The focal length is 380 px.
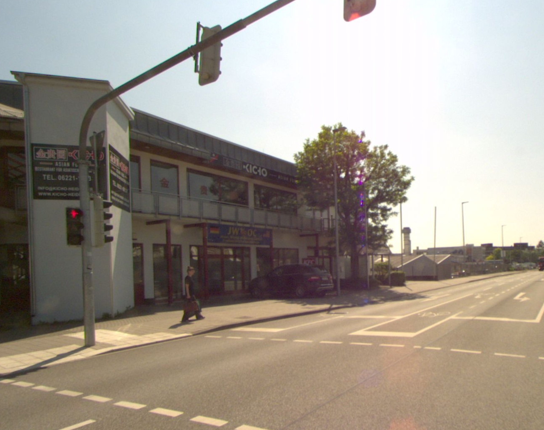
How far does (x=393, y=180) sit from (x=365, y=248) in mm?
4887

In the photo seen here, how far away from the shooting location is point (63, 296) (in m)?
13.9

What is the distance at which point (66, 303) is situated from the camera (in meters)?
13.8

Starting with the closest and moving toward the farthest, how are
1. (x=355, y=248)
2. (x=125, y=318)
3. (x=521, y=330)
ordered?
(x=521, y=330) < (x=125, y=318) < (x=355, y=248)

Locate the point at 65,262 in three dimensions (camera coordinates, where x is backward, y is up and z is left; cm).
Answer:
(-1399, -162, 622)

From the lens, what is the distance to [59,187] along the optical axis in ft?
46.7

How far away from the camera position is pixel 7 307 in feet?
60.2

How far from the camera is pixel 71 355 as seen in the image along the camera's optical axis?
913 centimetres

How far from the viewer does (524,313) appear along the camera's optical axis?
9957 millimetres

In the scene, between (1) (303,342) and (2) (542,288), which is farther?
(2) (542,288)

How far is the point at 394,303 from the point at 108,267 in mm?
10857

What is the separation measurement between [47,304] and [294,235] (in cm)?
1620

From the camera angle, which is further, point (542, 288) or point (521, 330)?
point (542, 288)

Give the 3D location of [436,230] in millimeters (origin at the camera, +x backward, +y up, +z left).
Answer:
(-34726, -1349, -16153)

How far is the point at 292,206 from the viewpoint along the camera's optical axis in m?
24.8

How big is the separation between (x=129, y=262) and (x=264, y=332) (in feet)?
24.4

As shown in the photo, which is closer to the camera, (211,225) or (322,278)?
(322,278)

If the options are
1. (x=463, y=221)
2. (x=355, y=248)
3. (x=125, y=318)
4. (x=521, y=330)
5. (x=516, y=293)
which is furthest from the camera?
(x=463, y=221)

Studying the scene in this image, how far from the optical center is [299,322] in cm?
1261

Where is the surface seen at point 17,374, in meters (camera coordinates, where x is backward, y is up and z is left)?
(-7.99, -2.96, 4.45)

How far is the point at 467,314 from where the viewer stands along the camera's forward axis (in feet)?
34.4

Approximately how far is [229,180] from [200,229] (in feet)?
12.7

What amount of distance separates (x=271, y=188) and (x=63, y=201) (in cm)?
1373
